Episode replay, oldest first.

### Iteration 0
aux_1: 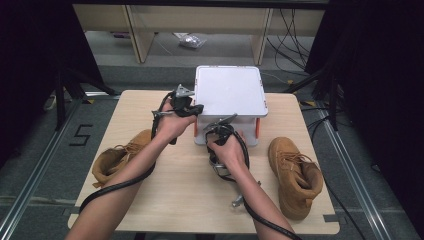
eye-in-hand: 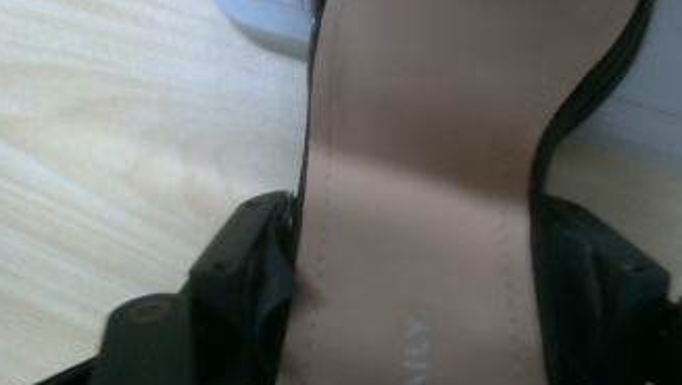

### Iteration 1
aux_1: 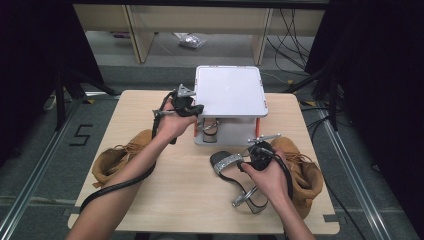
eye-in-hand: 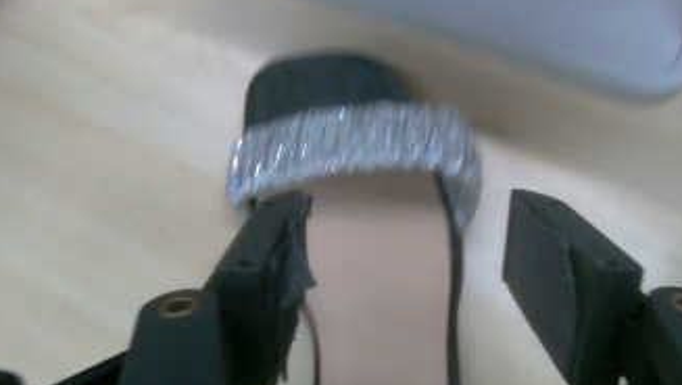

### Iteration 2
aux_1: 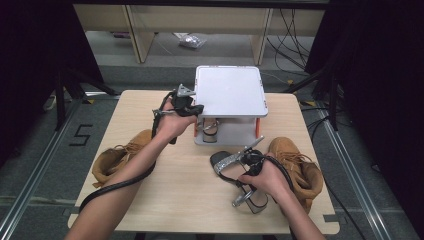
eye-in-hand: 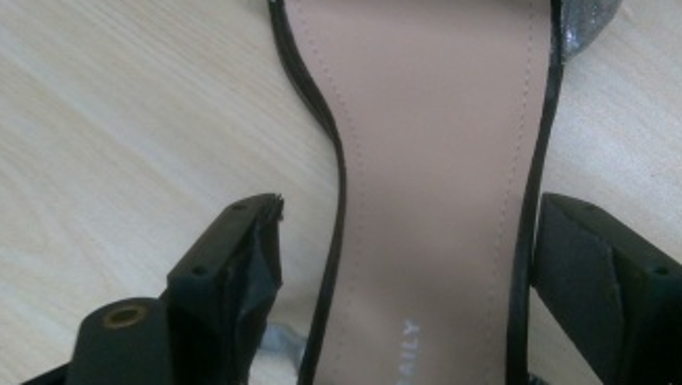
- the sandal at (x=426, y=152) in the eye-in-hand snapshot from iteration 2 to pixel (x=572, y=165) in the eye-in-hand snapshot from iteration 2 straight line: 5 cm
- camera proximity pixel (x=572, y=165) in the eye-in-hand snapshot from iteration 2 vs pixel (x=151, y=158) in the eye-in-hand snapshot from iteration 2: pixel (x=572, y=165) in the eye-in-hand snapshot from iteration 2
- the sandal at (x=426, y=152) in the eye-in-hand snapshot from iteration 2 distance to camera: 13 cm
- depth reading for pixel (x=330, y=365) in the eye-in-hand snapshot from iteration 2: 11 cm
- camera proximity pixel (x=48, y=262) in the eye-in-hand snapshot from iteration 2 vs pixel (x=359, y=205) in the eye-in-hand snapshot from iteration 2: pixel (x=359, y=205) in the eye-in-hand snapshot from iteration 2
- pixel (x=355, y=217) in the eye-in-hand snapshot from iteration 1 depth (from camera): 19 cm
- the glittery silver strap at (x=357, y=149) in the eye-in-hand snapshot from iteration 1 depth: 16 cm
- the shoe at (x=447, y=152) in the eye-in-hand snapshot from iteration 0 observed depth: 9 cm
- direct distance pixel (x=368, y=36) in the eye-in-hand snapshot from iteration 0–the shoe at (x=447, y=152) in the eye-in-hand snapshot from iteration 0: 3 cm
